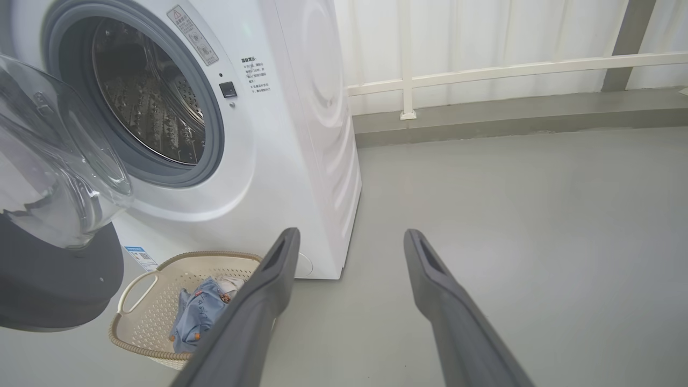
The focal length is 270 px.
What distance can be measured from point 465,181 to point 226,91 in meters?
0.786

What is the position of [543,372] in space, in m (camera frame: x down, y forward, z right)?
(0.272, 0.438, 0.345)

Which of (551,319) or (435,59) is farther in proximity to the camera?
(435,59)

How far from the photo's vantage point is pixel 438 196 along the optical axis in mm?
868

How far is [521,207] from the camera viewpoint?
75.9 cm

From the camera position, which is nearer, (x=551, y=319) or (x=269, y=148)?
(x=269, y=148)

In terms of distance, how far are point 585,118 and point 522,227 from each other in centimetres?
69.2

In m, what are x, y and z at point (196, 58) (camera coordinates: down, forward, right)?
(-0.233, 0.389, -0.219)

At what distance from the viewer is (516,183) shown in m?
0.846

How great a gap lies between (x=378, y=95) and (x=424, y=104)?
241mm

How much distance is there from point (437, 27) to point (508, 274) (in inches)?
40.42

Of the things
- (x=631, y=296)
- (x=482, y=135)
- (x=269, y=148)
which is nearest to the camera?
(x=269, y=148)

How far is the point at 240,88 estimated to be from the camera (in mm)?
403

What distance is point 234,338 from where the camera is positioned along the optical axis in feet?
0.207

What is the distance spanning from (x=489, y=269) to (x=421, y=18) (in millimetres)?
1038

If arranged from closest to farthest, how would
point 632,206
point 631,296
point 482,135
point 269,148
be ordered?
1. point 269,148
2. point 631,296
3. point 632,206
4. point 482,135

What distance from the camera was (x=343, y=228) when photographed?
0.682 meters

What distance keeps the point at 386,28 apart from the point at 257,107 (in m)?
1.009

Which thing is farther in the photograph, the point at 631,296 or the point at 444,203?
the point at 444,203

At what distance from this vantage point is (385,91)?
4.046ft

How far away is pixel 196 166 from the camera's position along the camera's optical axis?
51.0 centimetres

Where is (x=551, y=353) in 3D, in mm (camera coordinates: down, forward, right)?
(250, 458, 374)

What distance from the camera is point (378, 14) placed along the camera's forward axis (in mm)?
1093
